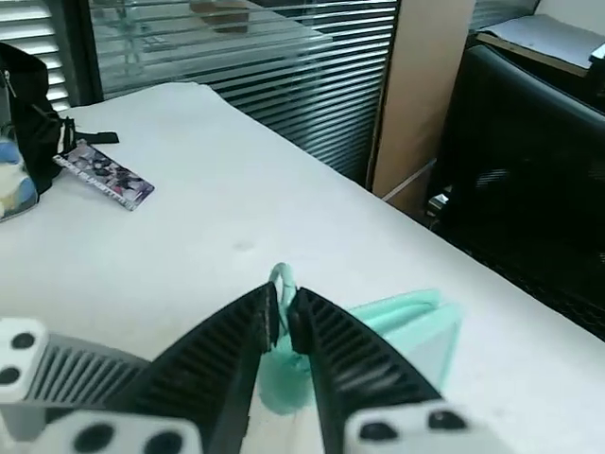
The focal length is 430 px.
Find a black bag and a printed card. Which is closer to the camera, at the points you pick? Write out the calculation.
Black bag: pixel (24, 113), depth ≈ 44.6 cm
Printed card: pixel (105, 175), depth ≈ 51.7 cm
Compare the depths: 44.6 < 51.7
Closer: black bag
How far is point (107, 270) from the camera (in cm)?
43.3
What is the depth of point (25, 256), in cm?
42.8
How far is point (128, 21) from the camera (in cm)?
70.6
